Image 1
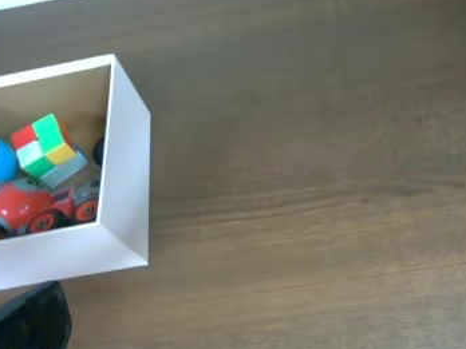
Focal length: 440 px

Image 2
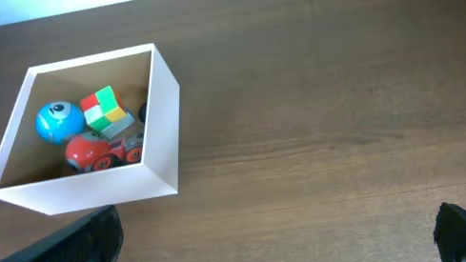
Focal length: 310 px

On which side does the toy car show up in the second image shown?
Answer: left
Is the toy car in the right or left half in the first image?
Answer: left
